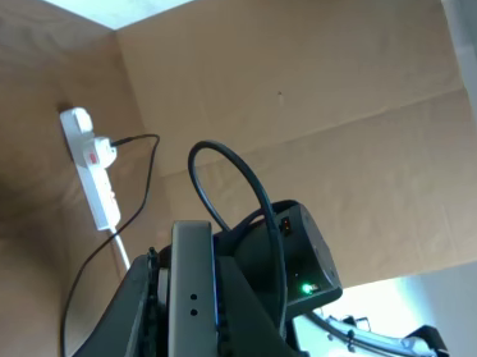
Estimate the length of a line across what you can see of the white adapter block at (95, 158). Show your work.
True size ≈ 20.8 cm
Edges: (78, 108), (117, 221)
Apparent size = √((117 - 78)² + (221 - 108)²) = 120 px
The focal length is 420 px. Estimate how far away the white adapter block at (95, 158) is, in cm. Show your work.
Depth = focal length × true size / apparent size = 420 × 20.8 / 120 = 72.8 cm
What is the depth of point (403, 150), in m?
1.006
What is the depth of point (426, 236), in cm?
100.7
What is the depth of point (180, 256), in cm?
8.7
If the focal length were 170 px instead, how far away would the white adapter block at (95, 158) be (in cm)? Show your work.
Depth = focal length × true size / apparent size = 170 × 20.8 / 120 = 29.5 cm
